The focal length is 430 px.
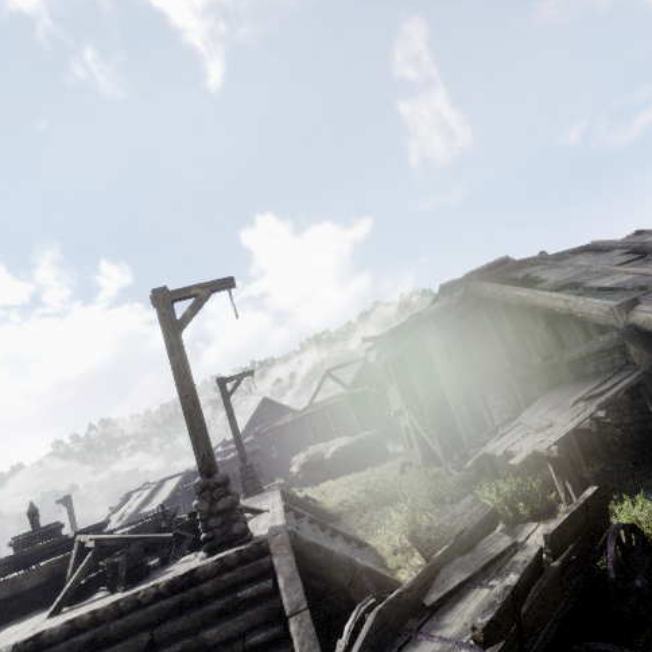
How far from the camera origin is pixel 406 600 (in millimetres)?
4581

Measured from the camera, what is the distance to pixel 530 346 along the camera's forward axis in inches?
471

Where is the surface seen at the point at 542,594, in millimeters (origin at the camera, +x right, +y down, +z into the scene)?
(1900, 2356, 3620)

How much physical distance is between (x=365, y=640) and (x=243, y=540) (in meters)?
3.34

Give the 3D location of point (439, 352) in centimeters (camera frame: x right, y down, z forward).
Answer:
(354, 83, 1302)

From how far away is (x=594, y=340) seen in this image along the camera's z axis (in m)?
9.47

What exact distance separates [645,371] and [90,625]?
10115 millimetres

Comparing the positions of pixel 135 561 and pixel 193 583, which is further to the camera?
pixel 135 561

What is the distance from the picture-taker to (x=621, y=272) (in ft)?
36.8

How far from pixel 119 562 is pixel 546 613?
660cm

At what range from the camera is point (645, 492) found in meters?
7.04

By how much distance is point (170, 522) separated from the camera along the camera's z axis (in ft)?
34.3

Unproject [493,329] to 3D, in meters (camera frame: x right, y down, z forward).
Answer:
(5.36, 0.13, 13.32)

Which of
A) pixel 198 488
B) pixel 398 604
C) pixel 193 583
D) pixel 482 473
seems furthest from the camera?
pixel 482 473

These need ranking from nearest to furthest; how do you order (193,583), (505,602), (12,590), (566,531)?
(505,602), (566,531), (193,583), (12,590)

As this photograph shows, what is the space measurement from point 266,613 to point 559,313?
8.99 m

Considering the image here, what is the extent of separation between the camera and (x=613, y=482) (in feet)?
25.1

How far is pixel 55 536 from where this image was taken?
11320mm

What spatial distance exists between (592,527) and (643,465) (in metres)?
5.21

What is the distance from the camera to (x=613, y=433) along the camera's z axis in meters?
9.61

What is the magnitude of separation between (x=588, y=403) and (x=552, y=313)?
3019 mm

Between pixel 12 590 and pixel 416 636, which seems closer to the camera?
pixel 416 636

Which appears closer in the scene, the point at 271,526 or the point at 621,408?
the point at 271,526
